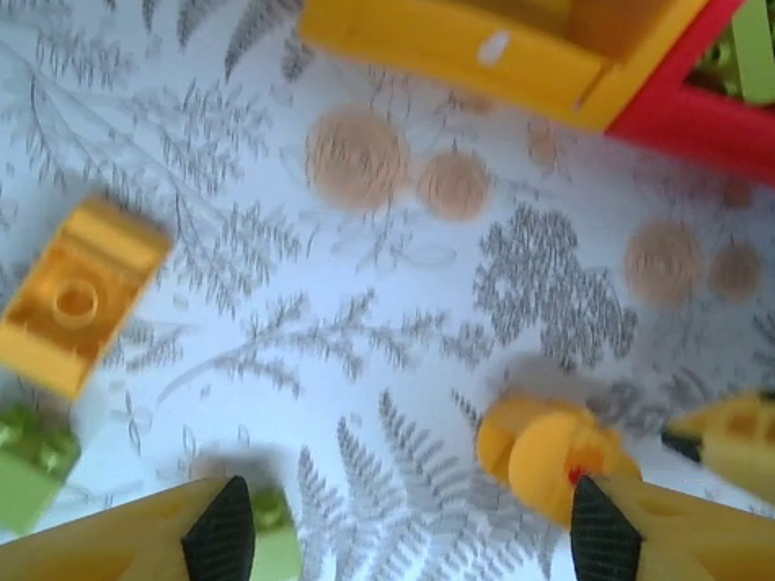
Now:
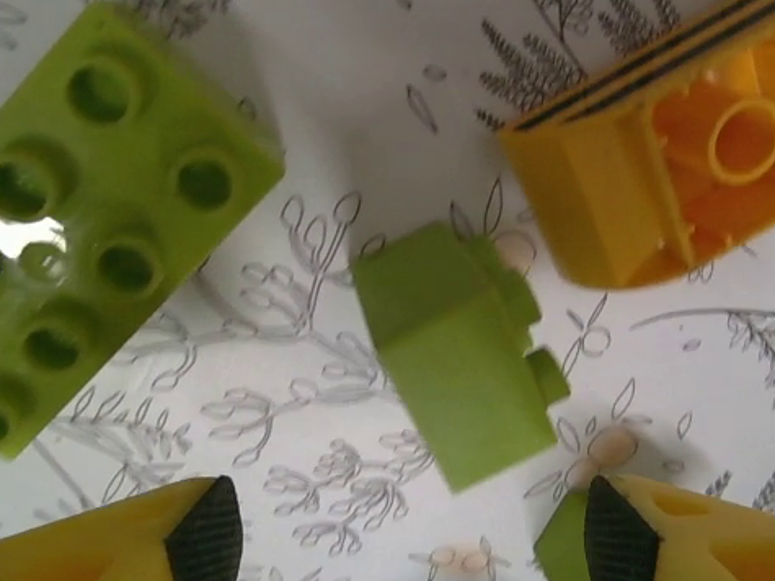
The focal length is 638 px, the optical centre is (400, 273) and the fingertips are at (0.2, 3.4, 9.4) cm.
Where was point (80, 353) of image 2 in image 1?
out of view
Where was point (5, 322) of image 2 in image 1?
out of view
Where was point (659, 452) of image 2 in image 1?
[243, 458]
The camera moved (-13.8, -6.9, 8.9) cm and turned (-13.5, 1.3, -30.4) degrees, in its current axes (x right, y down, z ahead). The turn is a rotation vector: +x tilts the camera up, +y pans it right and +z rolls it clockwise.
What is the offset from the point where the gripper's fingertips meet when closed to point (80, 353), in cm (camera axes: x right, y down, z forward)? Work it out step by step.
Same point in image 1: out of view, so can't triangulate
Depth ≈ 9.1 cm
Right of the camera = (x − centre x) × depth / focal length = (80 − 400) × 9.1 / 638 = -4.6 cm
Down from the camera = (y − centre y) × depth / focal length = (353 − 273) × 9.1 / 638 = 1.1 cm
Offset = (right, down, depth) − fingertips = (-4.6, 1.1, 9.1) − (0.2, 3.4, 9.4) = (-4.8, -2.3, -0.3) cm
Between the fingers? no
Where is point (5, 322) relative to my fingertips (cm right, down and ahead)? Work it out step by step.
Same point in image 1: out of view, so can't triangulate
Depth ≈ 8.7 cm
Right of the camera = (x − centre x) × depth / focal length = (5 − 400) × 8.7 / 638 = -5.4 cm
Down from the camera = (y − centre y) × depth / focal length = (322 − 273) × 8.7 / 638 = 0.7 cm
Offset = (right, down, depth) − fingertips = (-5.4, 0.7, 8.7) − (0.2, 3.4, 9.4) = (-5.6, -2.7, -0.7) cm
Between the fingers? no
